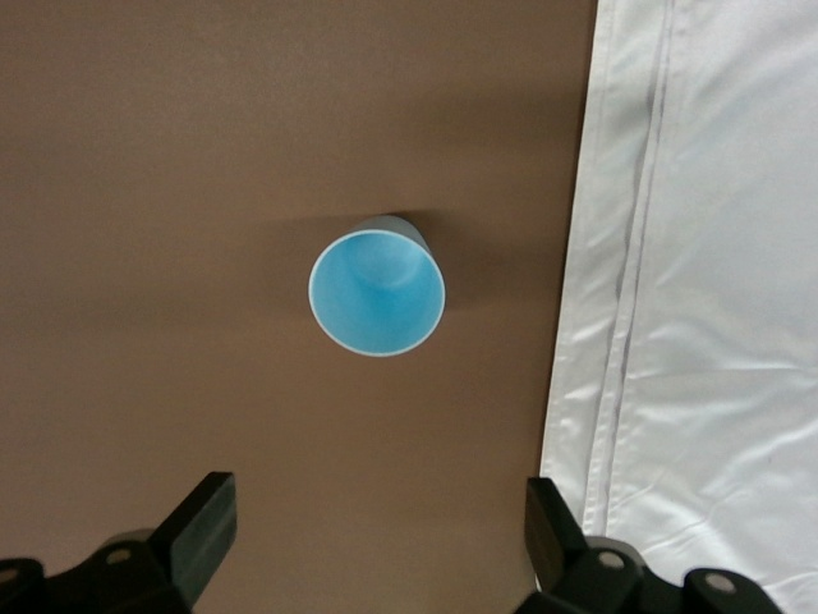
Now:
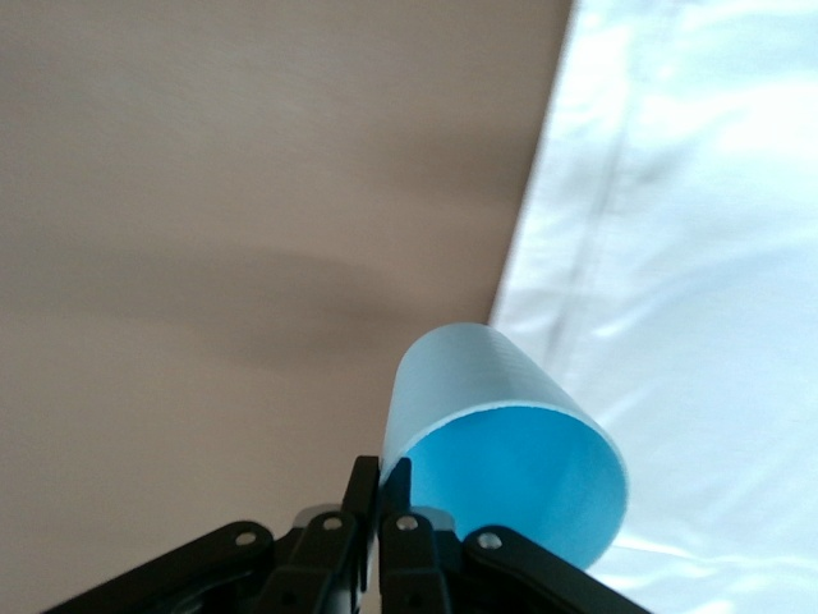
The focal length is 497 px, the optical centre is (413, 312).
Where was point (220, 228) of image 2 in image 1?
[320, 131]
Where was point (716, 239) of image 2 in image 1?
[778, 40]
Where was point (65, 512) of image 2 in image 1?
[227, 421]
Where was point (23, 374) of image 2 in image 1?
[176, 301]
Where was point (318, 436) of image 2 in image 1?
hidden
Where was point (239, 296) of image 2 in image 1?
[345, 191]
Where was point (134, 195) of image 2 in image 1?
[244, 117]
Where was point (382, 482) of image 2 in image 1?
on the gripper
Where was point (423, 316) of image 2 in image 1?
[509, 177]
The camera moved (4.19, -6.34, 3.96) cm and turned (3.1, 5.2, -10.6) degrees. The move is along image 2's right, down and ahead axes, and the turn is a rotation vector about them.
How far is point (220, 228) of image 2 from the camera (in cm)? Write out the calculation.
Match in image 1: (320, 131)
Lens distortion: small
Corrected for the turn = (320, 131) rotated by (-3.1, -5.2, 10.6) degrees = (308, 140)
Parallax in x = 308 - 220 = 88 px
Pixels from centre = 308 - 413 = -105 px
Depth = (focal length * move right - pixels from centre * move ahead) / parallax = (497 * 4.19 - (-105) * 3.96) / 88 = (2082.43 - (-415.8)) / 88 = 2498.23 / 88 = 28.4 cm
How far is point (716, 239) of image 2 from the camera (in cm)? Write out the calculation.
Match in image 1: (778, 40)
Lens distortion: small
Corrected for the turn = (778, 40) rotated by (-3.1, -5.2, 10.6) degrees = (742, 150)
Parallax in y = 150 - 239 = -89 px
Pixels from centre = 150 - 312 = -162 px
Depth = (focal length * move down - pixels from centre * move ahead) / parallax = (497 * (-6.34) - (-162) * 3.96) / (-89) = (-3150.98 - (-641.52)) / (-89) = -2509.46 / (-89) = 28.2 cm
